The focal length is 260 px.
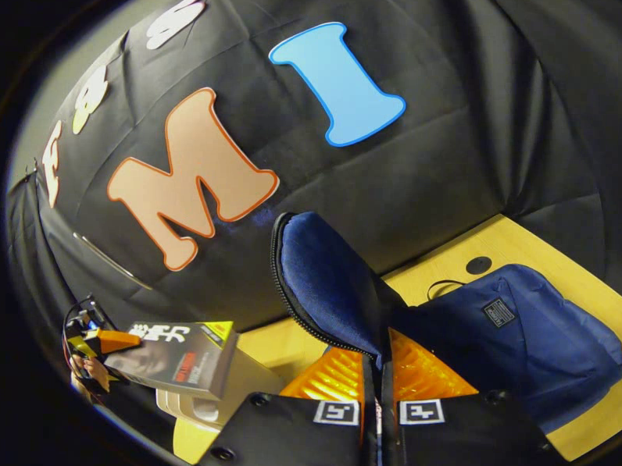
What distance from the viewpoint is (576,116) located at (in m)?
0.23

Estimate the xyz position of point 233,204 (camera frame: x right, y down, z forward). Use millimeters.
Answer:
(-150, -58, 457)

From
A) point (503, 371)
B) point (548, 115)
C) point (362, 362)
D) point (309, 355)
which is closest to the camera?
point (362, 362)

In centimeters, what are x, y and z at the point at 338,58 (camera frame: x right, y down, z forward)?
(2.1, -33.2, 32.4)

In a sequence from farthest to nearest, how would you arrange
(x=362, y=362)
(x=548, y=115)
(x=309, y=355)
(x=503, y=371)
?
(x=309, y=355) → (x=548, y=115) → (x=503, y=371) → (x=362, y=362)

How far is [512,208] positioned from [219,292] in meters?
0.75

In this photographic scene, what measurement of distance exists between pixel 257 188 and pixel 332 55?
0.30m

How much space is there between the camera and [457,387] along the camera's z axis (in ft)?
0.21

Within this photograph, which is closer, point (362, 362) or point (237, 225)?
point (362, 362)

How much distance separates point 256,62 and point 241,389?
63.7cm

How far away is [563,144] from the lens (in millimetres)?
285

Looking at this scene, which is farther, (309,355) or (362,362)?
(309,355)

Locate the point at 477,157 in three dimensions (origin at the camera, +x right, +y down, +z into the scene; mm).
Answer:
(313, -170, 382)

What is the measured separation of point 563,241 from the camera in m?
0.28

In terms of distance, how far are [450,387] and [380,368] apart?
0.106ft

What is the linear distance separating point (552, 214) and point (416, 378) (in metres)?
0.53

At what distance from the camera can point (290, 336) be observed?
2.003ft

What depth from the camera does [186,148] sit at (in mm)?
415

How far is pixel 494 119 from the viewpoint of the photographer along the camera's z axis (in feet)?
1.11

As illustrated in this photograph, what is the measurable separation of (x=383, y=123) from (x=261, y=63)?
256 millimetres

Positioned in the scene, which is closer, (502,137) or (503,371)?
(503,371)

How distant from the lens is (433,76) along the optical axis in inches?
12.65

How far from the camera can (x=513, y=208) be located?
1.383 ft
